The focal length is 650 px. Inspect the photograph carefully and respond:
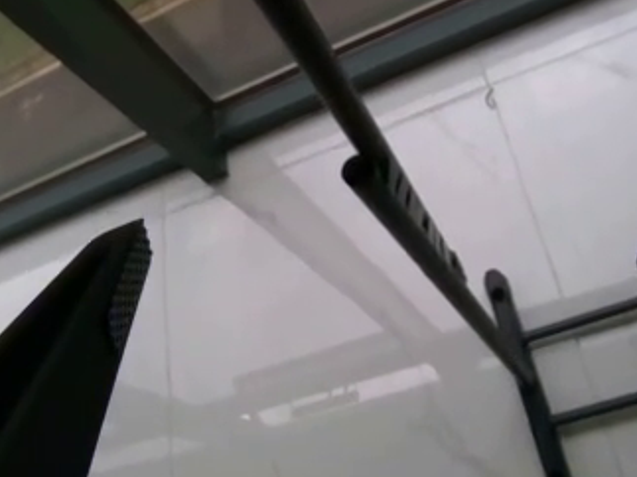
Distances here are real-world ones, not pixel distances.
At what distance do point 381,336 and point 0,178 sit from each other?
0.895 metres

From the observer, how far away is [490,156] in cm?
118.8

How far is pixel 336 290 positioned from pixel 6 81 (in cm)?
71.4

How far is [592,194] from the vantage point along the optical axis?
1.095 metres

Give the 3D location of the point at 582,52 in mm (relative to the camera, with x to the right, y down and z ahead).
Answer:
(487, -344, 1184)

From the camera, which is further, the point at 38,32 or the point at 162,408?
the point at 162,408

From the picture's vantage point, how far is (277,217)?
4.252 feet

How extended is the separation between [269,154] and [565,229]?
1.988ft

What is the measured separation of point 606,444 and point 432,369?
0.290m

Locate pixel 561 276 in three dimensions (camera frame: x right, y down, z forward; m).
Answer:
(0.405, 0.065, 1.070)

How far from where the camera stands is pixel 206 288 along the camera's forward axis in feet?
4.242

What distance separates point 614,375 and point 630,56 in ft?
1.876

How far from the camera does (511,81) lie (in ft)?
4.002

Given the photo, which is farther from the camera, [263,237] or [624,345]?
[263,237]

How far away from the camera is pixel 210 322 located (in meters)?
1.268

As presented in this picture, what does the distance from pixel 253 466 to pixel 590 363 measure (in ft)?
1.971

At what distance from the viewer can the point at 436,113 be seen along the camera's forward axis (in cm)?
125.8

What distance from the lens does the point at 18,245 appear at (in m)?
1.465

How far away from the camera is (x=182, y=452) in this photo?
3.936ft

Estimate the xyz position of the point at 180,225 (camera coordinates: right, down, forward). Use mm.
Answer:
(-290, -27, 1364)

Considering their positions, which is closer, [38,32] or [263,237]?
[38,32]
